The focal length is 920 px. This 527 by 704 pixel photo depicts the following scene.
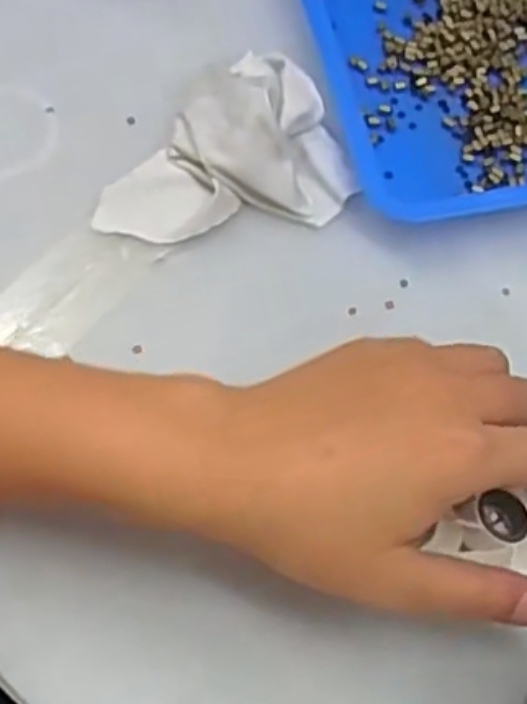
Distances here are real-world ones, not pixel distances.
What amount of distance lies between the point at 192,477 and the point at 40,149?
0.734ft

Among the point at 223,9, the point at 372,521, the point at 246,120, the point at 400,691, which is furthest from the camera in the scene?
the point at 223,9

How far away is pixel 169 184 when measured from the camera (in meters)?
0.45

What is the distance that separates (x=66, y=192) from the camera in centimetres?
44.7

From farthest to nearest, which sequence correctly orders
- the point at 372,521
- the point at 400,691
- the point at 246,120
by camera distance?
the point at 246,120
the point at 400,691
the point at 372,521

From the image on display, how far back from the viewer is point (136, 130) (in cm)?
46.7

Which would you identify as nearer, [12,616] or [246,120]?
[12,616]

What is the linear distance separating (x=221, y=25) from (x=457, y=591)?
0.31 meters

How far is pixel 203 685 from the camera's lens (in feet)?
1.13

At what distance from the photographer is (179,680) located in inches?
13.56

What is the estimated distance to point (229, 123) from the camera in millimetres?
428

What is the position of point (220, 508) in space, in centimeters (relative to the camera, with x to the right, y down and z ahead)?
(-1.4, 5.3, 31.2)

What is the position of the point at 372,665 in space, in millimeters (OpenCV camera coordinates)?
(42, 120, 348)

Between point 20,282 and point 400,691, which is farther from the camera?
point 20,282

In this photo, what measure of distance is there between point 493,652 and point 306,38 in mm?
318

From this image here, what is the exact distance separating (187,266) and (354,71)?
0.14 metres

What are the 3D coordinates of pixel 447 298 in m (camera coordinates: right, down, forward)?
(0.086, -0.025, 0.424)

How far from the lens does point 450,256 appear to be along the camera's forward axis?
0.43 metres

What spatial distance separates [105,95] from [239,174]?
9.3cm

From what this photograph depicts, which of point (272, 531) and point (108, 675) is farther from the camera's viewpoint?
point (108, 675)

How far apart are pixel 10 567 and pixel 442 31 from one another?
0.34 meters

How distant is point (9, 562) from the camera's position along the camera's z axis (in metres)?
0.37

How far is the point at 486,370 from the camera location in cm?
34.8
